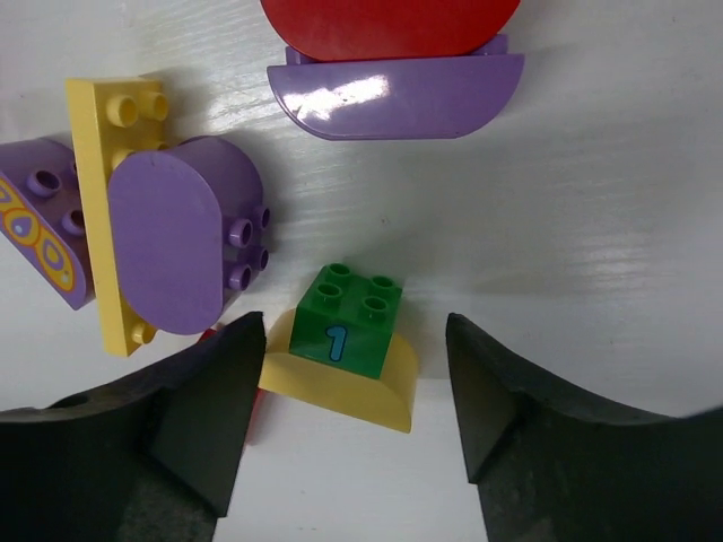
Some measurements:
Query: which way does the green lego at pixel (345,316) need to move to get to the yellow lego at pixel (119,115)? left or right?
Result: Left.
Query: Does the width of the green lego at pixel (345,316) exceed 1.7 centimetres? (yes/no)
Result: Yes.
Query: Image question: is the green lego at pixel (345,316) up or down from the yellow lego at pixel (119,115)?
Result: Down.
